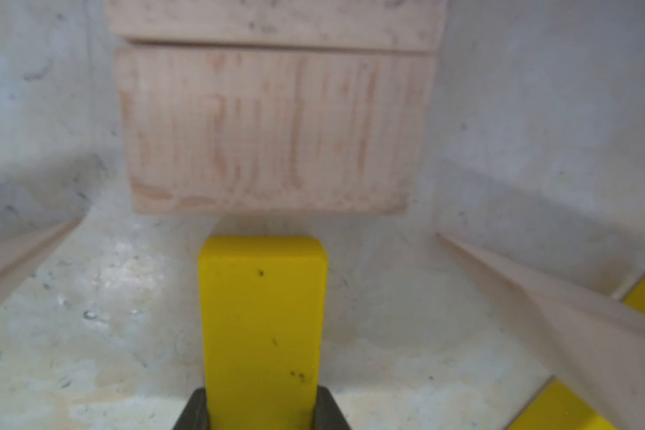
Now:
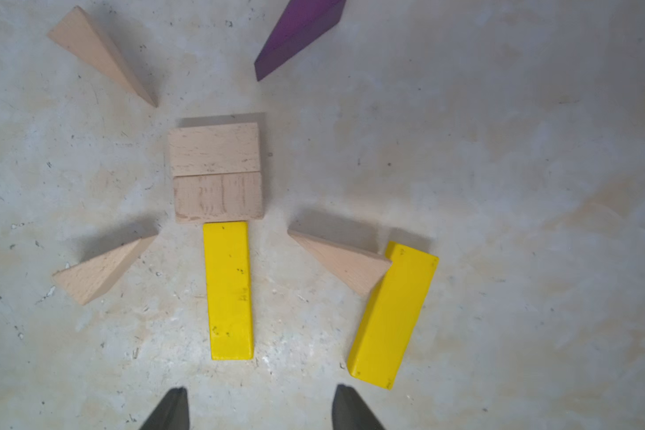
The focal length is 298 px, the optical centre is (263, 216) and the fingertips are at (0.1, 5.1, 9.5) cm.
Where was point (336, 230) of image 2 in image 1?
[544, 239]
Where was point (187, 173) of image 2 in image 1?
[173, 33]
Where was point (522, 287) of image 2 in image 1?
out of view
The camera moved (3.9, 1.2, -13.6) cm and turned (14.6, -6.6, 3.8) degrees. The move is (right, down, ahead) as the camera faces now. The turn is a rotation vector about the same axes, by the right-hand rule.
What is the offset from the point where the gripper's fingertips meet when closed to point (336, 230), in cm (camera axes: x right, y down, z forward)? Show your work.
In image 1: (544, 239)
Lens distortion: small
With the camera's turn undone = (544, 239) rotated by (-14.6, 6.6, -3.8) degrees = (638, 303)
Parallax in x = 638 - 336 = 302 px
Pixels from centre = 638 - 263 = 375 px
Depth = (focal length * move right - pixels from centre * move ahead) / parallax = (298 * 3.9 - 375 * (-13.6)) / 302 = (1162.2 - (-5100)) / 302 = 6262.2 / 302 = 20.7 cm
Right of the camera = (x - centre x) * depth / focal length = (336 - 263) * 20.7 / 298 = 5.1 cm
Down from the camera = (y - centre y) * depth / focal length = (230 - 216) * 20.7 / 298 = 1.0 cm
Offset = (right, down, depth) - fingertips = (5.1, 1.0, 20.7) - (0.1, 5.1, 9.5) = (5.0, -4.1, 11.2) cm
Between the fingers? no
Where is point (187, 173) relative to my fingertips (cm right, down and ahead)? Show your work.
In image 1: (173, 33)
Lens distortion: small
With the camera's turn undone = (173, 33) rotated by (-14.6, 6.6, -3.8) degrees = (209, 133)
Parallax in y = 133 - 173 = -40 px
Pixels from centre = 133 - 216 = -83 px
Depth = (focal length * move down - pixels from centre * move ahead) / parallax = (298 * 1.2 - (-83) * (-13.6)) / (-40) = (357.6 - 1128.8) / (-40) = -771.2 / (-40) = 19.3 cm
Right of the camera ~ -4.9 cm
Down from the camera ~ -2.6 cm
Offset = (right, down, depth) - fingertips = (-4.9, -2.6, 19.3) - (0.1, 5.1, 9.5) = (-5.0, -7.7, 9.8) cm
Between the fingers? no
